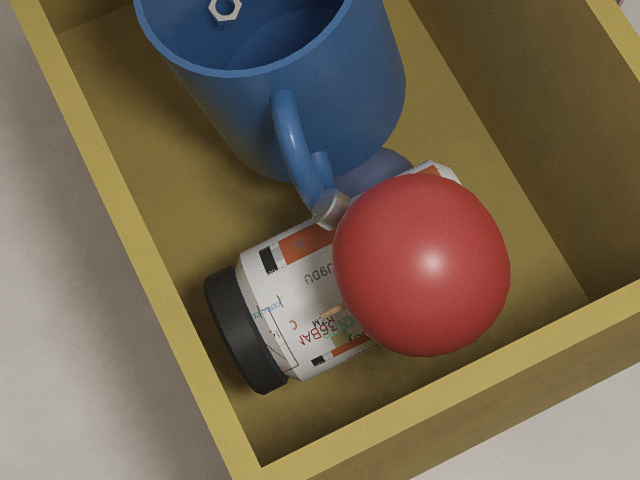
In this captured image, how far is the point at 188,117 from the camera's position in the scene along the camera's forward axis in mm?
586

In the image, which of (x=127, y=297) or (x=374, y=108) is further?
(x=127, y=297)

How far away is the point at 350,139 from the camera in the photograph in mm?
487

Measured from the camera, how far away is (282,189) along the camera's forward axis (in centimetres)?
57.3

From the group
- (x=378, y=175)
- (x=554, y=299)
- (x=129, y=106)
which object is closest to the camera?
(x=378, y=175)

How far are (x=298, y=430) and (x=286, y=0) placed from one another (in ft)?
0.663

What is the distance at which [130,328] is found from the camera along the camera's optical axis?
552 mm

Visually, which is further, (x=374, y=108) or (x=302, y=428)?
(x=302, y=428)

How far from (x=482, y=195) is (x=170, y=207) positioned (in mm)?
158

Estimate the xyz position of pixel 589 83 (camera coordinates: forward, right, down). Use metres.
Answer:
(0.445, 0.106, -0.062)

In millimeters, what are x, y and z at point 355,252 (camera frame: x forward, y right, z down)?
(387, 12, 4)

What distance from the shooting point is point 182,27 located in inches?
19.07

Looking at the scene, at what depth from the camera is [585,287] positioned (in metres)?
0.549

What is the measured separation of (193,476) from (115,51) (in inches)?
8.96

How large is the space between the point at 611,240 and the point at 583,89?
76mm

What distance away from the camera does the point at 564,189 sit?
1.702 feet

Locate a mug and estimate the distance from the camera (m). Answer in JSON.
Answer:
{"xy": [313, 81], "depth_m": 0.431}

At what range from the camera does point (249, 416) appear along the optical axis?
534 millimetres
